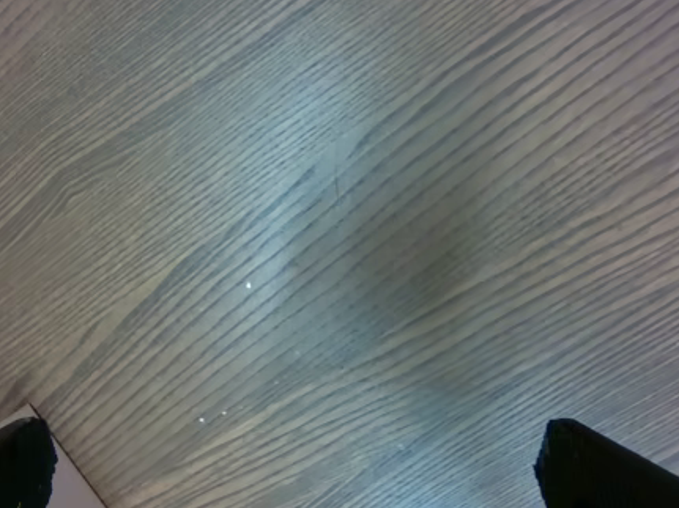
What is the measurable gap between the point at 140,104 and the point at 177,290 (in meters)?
0.131

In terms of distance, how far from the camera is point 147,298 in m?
0.354

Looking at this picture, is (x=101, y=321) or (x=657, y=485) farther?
(x=101, y=321)

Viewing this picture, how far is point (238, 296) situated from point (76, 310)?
0.123 m

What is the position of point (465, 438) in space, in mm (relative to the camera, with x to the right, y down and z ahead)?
(85, 126, 357)

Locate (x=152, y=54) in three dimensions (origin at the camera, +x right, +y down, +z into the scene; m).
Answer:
(-0.127, -0.136, 0.335)

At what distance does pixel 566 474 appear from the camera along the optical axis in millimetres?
89

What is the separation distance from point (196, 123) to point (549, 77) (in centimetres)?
22.7

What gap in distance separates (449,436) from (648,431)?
12.7 centimetres

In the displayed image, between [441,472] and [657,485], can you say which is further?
[441,472]

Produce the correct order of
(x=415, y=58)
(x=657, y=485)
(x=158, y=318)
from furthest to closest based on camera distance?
(x=158, y=318), (x=415, y=58), (x=657, y=485)

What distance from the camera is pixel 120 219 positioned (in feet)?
1.142

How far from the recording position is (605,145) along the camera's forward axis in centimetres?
33.4

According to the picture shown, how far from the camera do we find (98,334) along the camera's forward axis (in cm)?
35.8

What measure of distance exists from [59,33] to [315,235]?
22.6 centimetres

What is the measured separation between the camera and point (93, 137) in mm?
342

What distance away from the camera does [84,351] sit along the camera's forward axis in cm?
36.0

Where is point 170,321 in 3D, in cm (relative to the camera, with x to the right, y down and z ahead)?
(-12.1, 4.8, 35.5)

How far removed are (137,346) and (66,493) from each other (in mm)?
119

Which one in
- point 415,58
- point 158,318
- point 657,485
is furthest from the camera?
point 158,318

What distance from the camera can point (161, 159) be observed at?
1.125ft

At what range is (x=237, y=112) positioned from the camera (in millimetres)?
338
